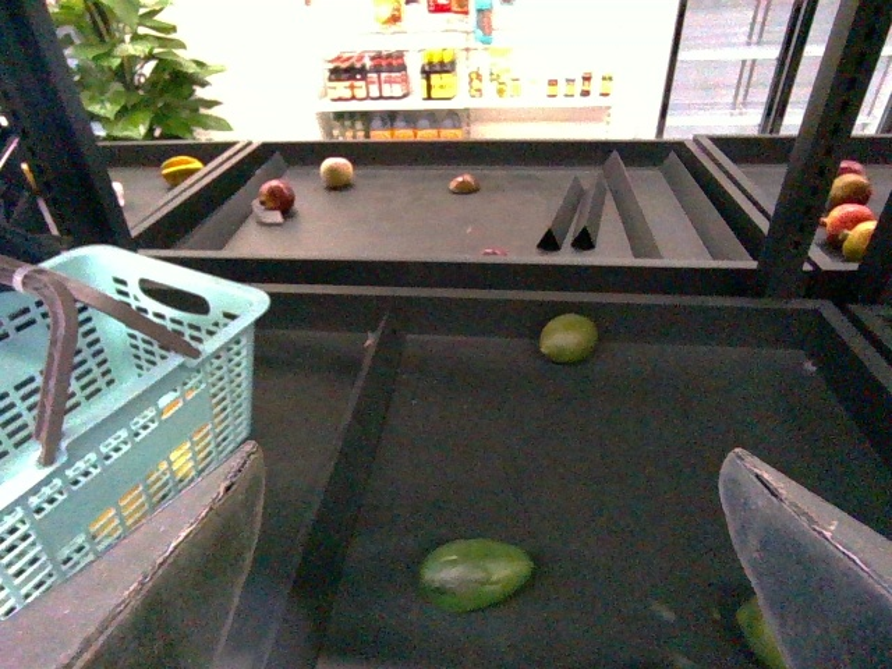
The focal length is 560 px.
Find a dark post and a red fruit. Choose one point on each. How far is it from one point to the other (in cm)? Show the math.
Dark post: pixel (862, 21), depth ≈ 59.4 cm
Red fruit: pixel (273, 195), depth ≈ 121.1 cm
Offset in the image plane ≈ 82.6 cm
Depth offset = 121.1 − 59.4 = 61.7 cm
Straight-line distance = √(offset in the image plane² + depth offset²) = √(82.6² + 61.7²) = 103.1 cm
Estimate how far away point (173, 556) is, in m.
0.07
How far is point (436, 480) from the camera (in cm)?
63.1
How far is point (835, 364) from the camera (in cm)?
73.0
